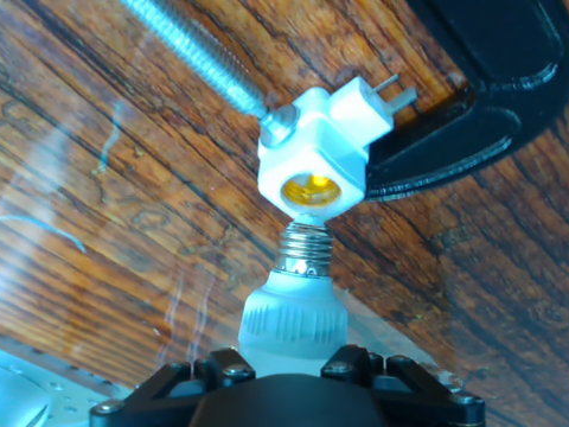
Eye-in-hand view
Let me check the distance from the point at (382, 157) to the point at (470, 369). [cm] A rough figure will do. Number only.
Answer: 29
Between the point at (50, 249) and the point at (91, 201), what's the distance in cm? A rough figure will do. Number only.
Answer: 7
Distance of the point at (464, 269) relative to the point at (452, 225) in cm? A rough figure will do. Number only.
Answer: 5
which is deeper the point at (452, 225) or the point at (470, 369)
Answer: point at (470, 369)
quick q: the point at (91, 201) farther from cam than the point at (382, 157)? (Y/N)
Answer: Y
